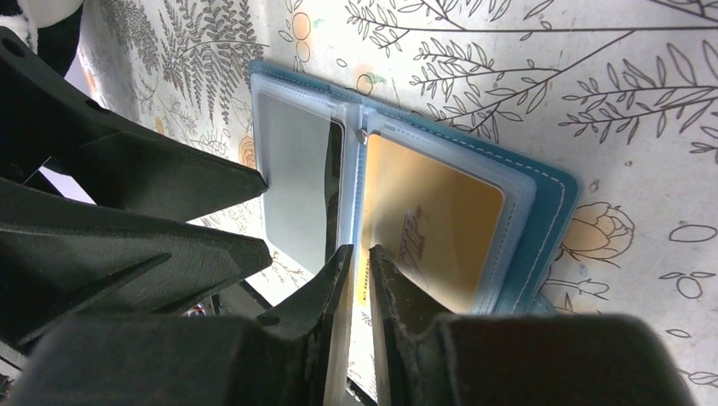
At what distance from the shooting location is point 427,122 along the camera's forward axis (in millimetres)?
126

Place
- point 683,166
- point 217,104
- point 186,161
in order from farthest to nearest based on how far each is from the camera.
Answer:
point 217,104
point 186,161
point 683,166

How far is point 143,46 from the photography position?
306 millimetres

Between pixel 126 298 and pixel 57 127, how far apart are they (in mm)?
80

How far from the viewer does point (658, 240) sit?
0.09 m

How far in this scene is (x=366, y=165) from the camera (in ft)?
0.47

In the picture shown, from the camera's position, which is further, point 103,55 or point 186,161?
point 103,55

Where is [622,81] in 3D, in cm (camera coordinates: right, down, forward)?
(6.0, -2.8, 8.3)

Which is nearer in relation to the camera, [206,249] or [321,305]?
[321,305]

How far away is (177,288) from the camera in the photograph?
0.444 ft

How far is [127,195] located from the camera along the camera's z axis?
0.17 m

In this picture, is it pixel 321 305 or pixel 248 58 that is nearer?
pixel 321 305

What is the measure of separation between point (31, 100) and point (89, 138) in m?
0.02

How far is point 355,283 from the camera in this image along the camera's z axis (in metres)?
0.17

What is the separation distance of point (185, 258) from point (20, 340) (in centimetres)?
5.2

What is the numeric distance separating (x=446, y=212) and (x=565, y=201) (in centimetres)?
3.5

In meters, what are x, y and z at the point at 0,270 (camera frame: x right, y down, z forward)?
(-0.110, 0.021, 0.113)

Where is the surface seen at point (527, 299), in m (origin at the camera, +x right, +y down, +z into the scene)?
(0.053, 0.030, 0.115)

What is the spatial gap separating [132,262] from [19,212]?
0.109ft

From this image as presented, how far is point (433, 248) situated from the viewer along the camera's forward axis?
130 millimetres

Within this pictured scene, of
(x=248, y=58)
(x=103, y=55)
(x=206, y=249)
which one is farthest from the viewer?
(x=103, y=55)

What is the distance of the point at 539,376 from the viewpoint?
0.100ft

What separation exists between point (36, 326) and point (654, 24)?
0.19 metres
